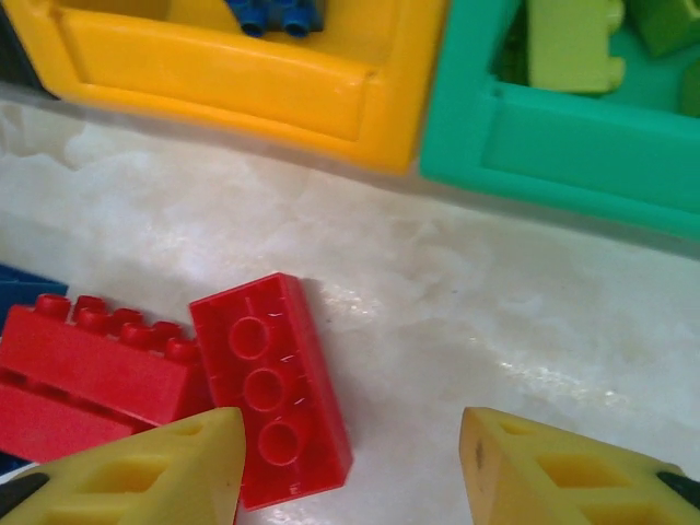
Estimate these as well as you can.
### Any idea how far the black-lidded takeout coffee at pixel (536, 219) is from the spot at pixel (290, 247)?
I can't answer that: there isn't a black-lidded takeout coffee in the photo.

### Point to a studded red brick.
(93, 366)

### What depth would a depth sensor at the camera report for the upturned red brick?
Its depth is about 12.7 cm.

